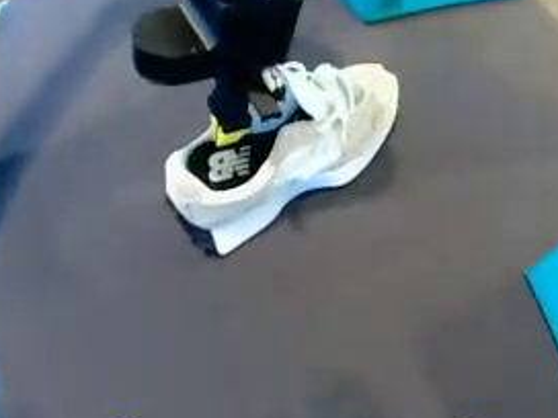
Depth of the shoe @ (302,140) from the viewer? [centimetres]
40.2

Where along the depth axis is the surface at (177,341), counting from the camera? [centimetres]
43.2

From the viewpoint of this shot, is the surface at (167,251) under 30 cm away? Yes or no?
no

I'd like the distance from the camera to the surface at (466,337). [centimetres]
39.3

Identify the one closer to the camera: the surface at (255,183) or the surface at (21,9).
surface at (255,183)

closer one? the surface at (247,400) / the surface at (25,201)
surface at (247,400)

Checking: how far is the shoe @ (302,140) from the surface at (177,341)? [centimetres]
24.2

